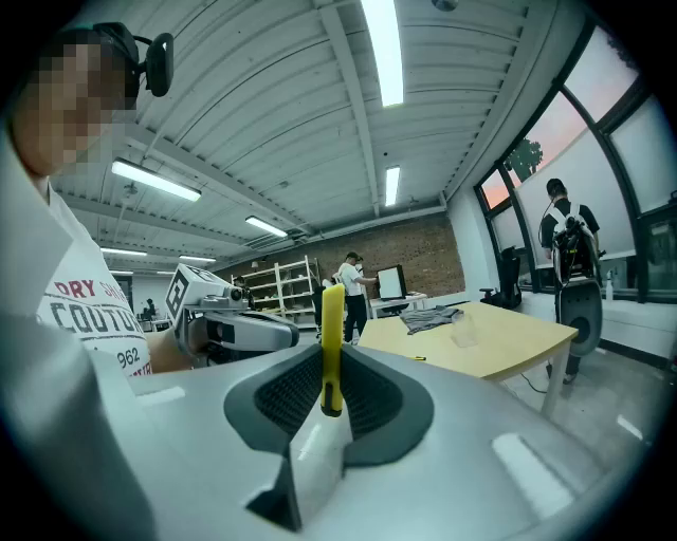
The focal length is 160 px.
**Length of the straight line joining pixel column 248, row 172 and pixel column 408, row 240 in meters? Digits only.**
4.03

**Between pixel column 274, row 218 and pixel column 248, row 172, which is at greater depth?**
pixel column 274, row 218

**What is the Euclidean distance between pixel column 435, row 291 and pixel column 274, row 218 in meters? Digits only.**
4.58

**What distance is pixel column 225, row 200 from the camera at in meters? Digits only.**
2.50

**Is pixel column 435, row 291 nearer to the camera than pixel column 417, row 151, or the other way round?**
pixel column 417, row 151

